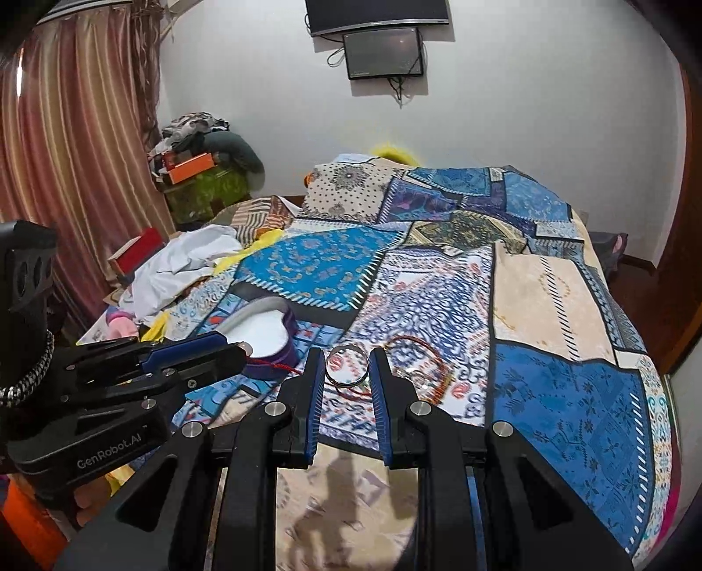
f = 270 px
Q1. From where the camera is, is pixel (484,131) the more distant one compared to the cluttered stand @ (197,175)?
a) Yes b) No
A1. b

